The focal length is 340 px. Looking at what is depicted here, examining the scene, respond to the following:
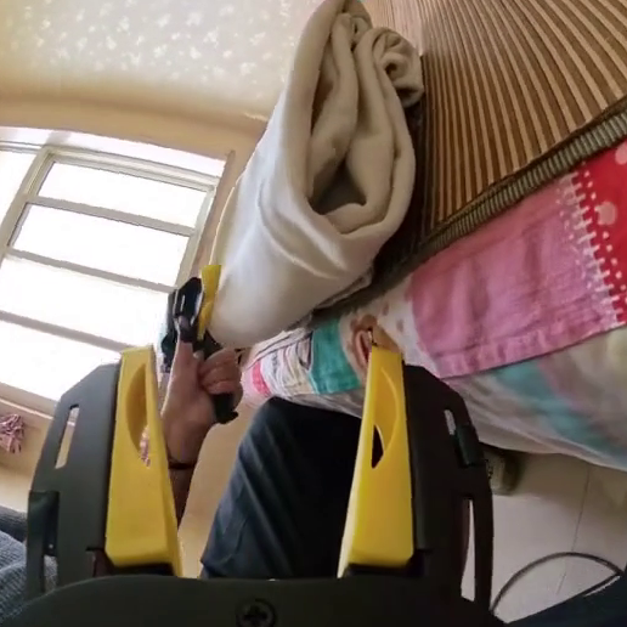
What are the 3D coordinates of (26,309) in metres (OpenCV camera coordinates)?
(-1.727, -0.076, 1.591)

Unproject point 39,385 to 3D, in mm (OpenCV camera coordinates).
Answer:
(-1579, 387, 1521)

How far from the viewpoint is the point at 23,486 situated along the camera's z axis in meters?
1.112

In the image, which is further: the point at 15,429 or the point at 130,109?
the point at 130,109

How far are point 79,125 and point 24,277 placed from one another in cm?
105.3

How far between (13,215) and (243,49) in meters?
1.765

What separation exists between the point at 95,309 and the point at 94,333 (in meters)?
0.147

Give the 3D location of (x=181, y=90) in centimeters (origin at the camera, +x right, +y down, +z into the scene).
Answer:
(-72.4, -136.2, 171.5)

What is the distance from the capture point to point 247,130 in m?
2.013

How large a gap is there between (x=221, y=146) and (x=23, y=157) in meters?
1.505

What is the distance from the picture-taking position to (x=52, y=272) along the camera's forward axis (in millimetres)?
1684

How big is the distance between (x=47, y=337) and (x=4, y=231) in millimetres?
837

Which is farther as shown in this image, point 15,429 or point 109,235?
point 109,235

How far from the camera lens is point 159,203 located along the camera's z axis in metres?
1.992

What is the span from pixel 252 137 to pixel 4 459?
2413 millimetres

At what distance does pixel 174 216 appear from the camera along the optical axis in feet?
6.555

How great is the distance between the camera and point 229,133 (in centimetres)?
197.0

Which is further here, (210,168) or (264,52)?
(210,168)

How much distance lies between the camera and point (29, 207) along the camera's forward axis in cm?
171.3

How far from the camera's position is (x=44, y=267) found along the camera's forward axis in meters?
1.674

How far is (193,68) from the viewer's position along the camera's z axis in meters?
1.561
